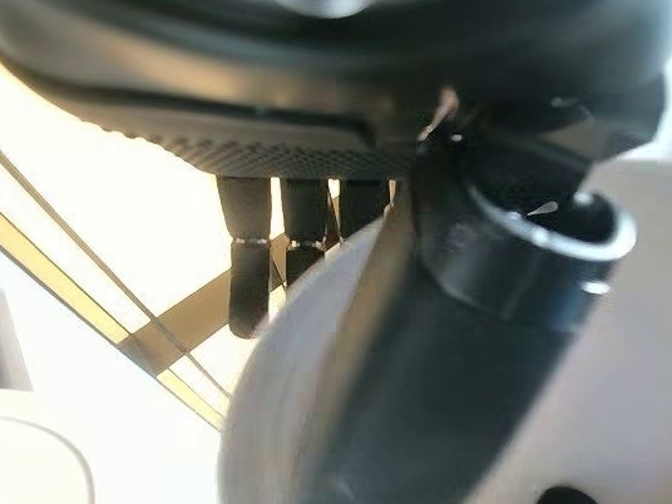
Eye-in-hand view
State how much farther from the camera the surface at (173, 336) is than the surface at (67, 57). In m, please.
0.750 m
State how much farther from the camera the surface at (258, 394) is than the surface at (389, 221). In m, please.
0.029 m
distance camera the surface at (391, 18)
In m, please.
0.048 m
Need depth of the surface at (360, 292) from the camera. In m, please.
0.069 m
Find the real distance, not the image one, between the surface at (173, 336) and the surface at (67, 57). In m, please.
0.835 m
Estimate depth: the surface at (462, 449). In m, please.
0.063 m
